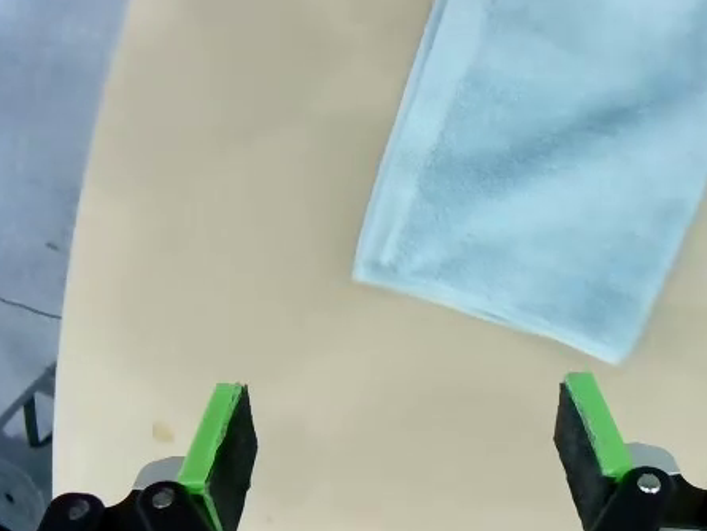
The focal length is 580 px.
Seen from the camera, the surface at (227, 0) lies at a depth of 31.2 cm.
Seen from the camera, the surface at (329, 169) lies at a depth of 32.8 cm.
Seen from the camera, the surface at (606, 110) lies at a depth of 28.5 cm.
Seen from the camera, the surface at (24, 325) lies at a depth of 153.2 cm.
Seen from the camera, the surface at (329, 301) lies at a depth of 35.1 cm.
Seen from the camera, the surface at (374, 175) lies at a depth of 32.3 cm.
